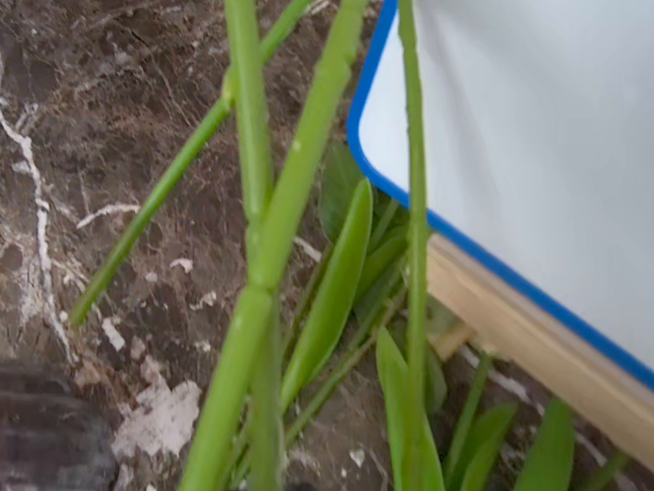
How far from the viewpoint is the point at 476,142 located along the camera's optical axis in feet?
0.61

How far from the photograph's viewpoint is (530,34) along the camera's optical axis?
16.2 cm

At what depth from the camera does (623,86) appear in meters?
0.16

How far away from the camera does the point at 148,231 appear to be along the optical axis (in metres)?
0.30

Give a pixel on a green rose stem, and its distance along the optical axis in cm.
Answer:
(238,8), 8.8 cm

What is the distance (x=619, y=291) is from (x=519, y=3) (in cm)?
8.9

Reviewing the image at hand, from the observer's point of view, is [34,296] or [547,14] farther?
[34,296]

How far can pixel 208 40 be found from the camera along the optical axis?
0.36 m

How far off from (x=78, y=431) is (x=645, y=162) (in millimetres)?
219

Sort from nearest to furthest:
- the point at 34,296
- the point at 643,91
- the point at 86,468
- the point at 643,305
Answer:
the point at 643,91 → the point at 643,305 → the point at 86,468 → the point at 34,296

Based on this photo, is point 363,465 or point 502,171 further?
point 363,465

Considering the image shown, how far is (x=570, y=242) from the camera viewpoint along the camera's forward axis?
185 millimetres

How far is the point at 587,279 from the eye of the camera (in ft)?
0.62

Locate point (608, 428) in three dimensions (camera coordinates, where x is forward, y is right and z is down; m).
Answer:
(0.190, 0.088, 0.054)

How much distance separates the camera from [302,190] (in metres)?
0.09

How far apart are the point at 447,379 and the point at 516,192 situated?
0.375ft

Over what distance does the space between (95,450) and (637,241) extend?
216 mm

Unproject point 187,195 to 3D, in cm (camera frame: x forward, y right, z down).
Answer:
(31.0, -8.4, -2.8)
